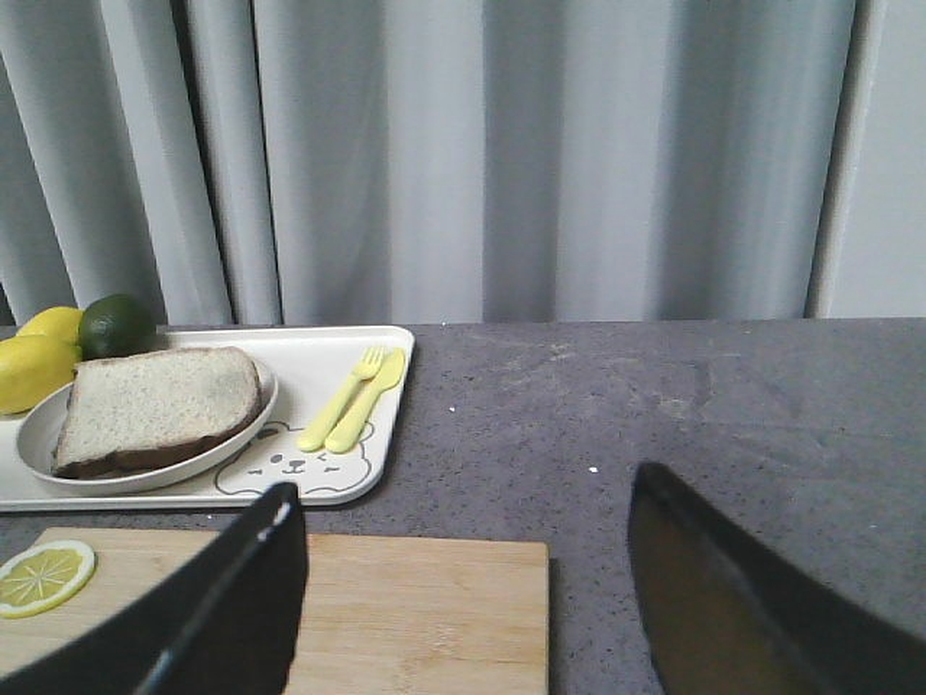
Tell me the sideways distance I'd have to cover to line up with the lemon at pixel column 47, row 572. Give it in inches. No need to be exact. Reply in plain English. Just about 10 in to the left.
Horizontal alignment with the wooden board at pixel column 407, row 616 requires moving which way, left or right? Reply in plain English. left
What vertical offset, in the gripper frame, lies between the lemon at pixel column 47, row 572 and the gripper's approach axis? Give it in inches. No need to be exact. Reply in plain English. Roughly 8 in down.
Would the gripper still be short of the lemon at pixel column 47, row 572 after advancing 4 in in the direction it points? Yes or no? yes
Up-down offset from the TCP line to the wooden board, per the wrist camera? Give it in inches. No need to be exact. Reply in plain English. The wooden board is 8 in down.
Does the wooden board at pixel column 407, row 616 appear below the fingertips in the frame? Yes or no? Yes.
